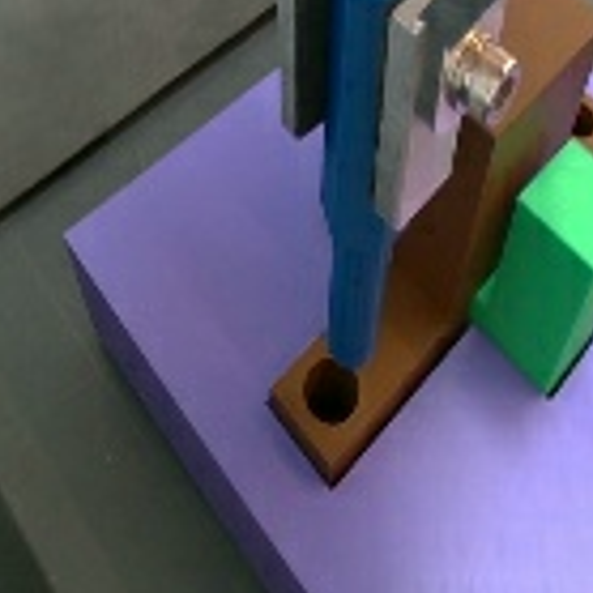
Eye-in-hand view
<question>What's the depth to the spot at pixel (411, 497), in centimetres? Roughly is fine. Number only.</question>
<answer>22</answer>
<question>Find the depth of the green block. Use centimetres. Roughly is fine. Number only.</question>
<answer>21</answer>
